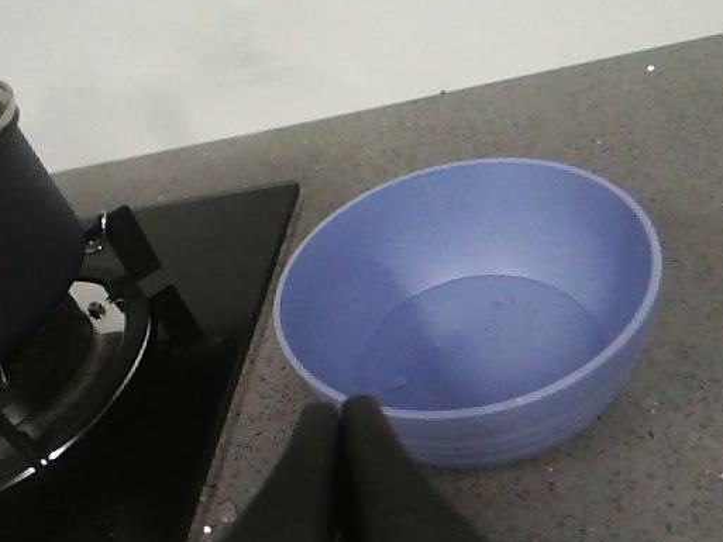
Can you tell me which is farther away, pixel 267,66 or pixel 405,389?
pixel 267,66

What's the range from the camera to pixel 488,217? Round it. Don't use digits.
thirty-four centimetres

how far away is pixel 405,389 from pixel 461,290
Round it. Don't use digits.
six centimetres

Of the two, pixel 189,30 and pixel 461,290, which one is farther back?
pixel 189,30

What is the Euclidean distance between pixel 97,482 and pixel 267,66? Round it. Don't use digits.
thirty-six centimetres

Where along the depth axis is pixel 97,482, counting from the camera? Round it. Don't use digits.
thirty-two centimetres

